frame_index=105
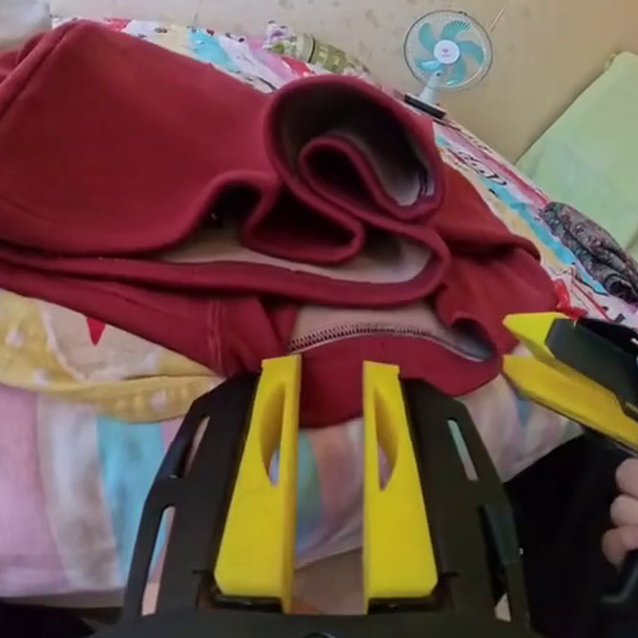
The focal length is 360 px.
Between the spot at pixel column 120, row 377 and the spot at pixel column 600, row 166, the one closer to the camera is the spot at pixel column 120, row 377.
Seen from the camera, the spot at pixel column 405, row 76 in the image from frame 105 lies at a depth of one hundred seventy-nine centimetres.
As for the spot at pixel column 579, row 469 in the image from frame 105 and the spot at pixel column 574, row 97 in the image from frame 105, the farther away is the spot at pixel column 574, row 97 in the image from frame 105.
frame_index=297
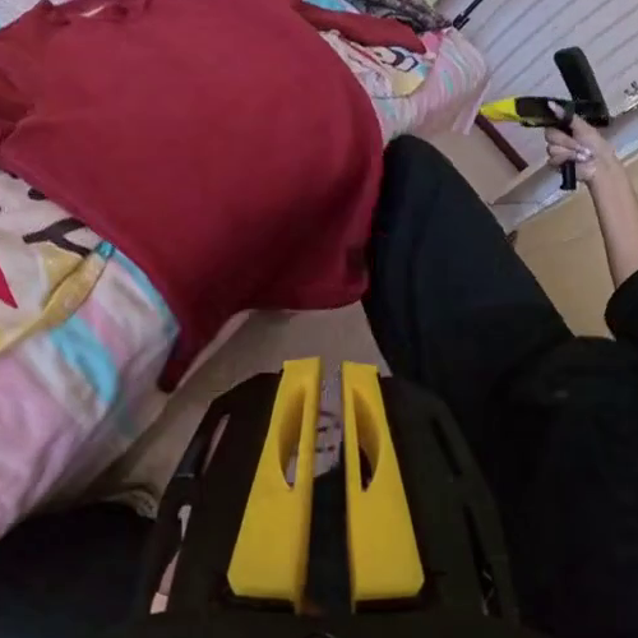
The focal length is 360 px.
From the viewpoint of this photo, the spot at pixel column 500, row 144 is two hundred ninety-three centimetres away.
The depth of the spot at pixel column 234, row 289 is thirty-nine centimetres.
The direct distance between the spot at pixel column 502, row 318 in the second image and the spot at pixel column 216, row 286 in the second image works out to thirty-six centimetres.
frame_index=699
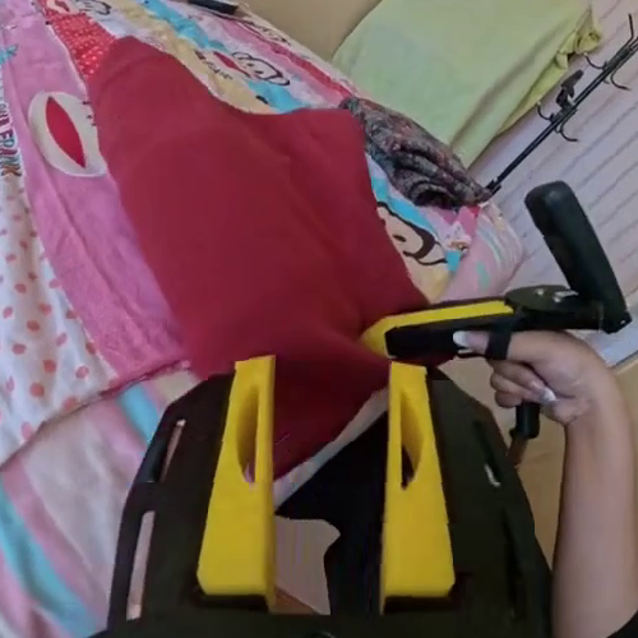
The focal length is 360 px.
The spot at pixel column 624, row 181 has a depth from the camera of one hundred eighty centimetres.
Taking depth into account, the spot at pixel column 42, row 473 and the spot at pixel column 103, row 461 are four centimetres apart.
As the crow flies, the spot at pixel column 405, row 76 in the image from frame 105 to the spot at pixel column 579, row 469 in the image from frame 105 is two hundred twelve centimetres.
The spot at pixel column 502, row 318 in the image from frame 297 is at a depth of forty-five centimetres.
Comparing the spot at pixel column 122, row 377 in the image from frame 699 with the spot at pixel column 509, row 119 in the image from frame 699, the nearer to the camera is the spot at pixel column 122, row 377 in the image from frame 699.
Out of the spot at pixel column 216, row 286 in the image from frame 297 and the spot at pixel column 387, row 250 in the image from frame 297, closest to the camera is the spot at pixel column 216, row 286 in the image from frame 297.
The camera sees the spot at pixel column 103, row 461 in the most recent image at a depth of eighteen centimetres.
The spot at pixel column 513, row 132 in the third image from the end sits two hundred twenty-two centimetres from the camera.
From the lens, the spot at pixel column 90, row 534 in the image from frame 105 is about thirteen centimetres away.
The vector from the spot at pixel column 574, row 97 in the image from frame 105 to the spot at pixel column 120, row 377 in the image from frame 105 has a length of three hundred twenty centimetres.
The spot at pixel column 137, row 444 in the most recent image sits nineteen centimetres from the camera.
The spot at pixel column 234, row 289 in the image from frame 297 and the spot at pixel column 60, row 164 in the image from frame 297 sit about twenty-two centimetres from each other.
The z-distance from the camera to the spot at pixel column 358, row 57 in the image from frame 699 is two hundred nine centimetres.
